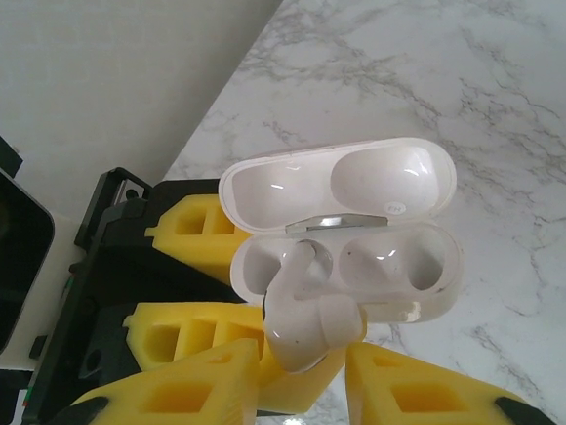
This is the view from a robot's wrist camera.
In the picture, if the earbud @ (303, 329) slid a little to the left, would the sideways gap between the earbud @ (303, 329) and the lid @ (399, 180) widen? Format: JSON
=> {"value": "yes"}
When shrinking the frame from the left edge only, which survives the crop longest, the lid or the earbud @ (303, 329)? Format: JSON
=> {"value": "the lid"}
